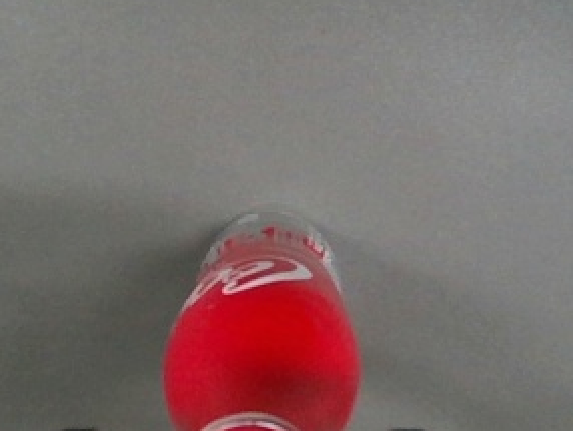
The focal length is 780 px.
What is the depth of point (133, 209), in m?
0.300
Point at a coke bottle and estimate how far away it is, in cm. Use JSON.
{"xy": [261, 353], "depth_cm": 17.5}
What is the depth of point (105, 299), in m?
0.305
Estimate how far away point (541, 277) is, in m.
0.304
